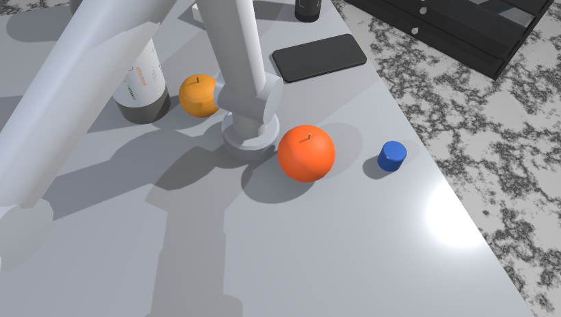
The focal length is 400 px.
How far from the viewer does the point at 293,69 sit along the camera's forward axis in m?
0.65

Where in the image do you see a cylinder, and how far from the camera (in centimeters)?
(391, 156), 53.9 centimeters

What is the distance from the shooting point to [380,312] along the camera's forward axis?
1.522 ft

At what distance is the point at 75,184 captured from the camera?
1.753ft

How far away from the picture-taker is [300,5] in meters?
0.69

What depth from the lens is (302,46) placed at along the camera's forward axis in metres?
0.68

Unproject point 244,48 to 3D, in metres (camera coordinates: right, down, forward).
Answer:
(-0.034, -0.104, 0.374)

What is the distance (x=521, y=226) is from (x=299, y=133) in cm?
116.8

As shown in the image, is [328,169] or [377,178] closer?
[328,169]

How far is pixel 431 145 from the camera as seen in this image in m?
1.49

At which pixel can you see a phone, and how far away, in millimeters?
[318, 58], 662 millimeters

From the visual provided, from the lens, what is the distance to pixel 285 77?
2.089 feet

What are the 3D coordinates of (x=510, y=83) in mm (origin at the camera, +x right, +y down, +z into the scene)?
(965, -316, 1670)

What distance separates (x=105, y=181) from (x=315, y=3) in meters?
0.45

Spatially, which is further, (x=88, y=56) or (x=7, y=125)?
(x=7, y=125)

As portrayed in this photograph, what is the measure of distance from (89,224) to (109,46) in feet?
1.05

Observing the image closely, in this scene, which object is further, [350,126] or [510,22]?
[510,22]

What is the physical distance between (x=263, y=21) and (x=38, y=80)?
0.51 meters

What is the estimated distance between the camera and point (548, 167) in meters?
1.46
